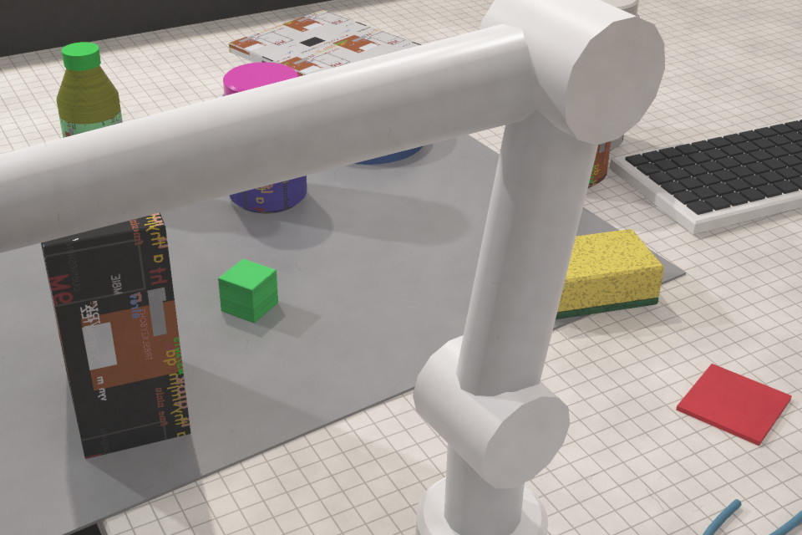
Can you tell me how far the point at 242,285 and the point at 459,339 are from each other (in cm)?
27.2

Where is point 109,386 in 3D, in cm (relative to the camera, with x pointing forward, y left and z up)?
(67.1, 18.0, -7.3)

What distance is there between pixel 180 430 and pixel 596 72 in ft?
1.281

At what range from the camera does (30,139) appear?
1.073m

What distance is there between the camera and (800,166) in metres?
1.011

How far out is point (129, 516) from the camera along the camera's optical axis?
25.87 inches

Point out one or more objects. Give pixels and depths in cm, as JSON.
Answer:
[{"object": "sponge", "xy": [610, 275], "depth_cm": 81.8}, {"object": "tile", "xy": [734, 404], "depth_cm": 74.6}]

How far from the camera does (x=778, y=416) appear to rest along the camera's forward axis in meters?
0.738

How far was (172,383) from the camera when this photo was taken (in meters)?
0.687

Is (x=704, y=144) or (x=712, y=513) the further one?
(x=704, y=144)

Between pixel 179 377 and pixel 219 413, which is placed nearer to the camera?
pixel 179 377

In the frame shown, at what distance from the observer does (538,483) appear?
0.685 metres

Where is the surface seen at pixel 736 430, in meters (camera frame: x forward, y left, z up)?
(0.724, -0.223, -0.108)

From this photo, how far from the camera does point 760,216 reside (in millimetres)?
960

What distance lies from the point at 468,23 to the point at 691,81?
0.964 feet

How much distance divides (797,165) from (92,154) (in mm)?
743

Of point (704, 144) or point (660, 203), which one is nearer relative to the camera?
point (660, 203)

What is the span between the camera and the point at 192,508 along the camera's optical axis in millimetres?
663
